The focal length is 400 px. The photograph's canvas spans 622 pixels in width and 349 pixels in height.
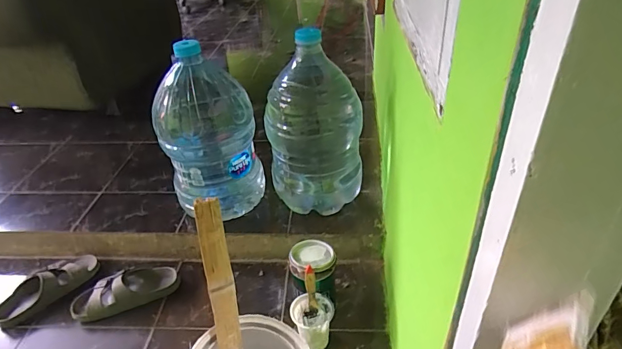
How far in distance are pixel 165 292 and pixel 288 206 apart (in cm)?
39.0

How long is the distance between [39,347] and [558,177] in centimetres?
110.9

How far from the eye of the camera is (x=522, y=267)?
297mm

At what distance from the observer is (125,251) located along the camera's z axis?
1.144 metres

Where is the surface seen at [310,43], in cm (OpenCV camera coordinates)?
(-0.2, -29.3, 89.9)

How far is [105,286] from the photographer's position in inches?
39.85

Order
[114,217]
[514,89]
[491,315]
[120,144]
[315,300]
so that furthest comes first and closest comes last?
1. [120,144]
2. [114,217]
3. [315,300]
4. [491,315]
5. [514,89]

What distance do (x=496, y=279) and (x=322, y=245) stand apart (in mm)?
636

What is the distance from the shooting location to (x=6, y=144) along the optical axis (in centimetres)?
159.7

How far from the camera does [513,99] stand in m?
0.269

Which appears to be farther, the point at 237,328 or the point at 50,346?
the point at 50,346

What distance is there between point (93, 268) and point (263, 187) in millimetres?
516

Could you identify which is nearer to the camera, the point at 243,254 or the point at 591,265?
the point at 591,265

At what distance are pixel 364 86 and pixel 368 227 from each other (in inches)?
39.77

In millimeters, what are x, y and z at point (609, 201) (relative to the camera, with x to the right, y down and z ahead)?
(191, 18, 257)

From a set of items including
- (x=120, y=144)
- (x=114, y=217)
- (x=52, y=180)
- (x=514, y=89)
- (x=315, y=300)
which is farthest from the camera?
(x=120, y=144)

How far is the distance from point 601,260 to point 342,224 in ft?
2.606

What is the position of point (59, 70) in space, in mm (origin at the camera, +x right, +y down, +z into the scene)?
(-894, -369, 1432)

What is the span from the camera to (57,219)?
119.8 cm

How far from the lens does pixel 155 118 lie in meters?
1.008

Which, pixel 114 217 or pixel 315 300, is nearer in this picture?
pixel 315 300

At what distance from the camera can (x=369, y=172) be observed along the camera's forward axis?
4.114 feet

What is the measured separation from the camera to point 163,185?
1.276 m
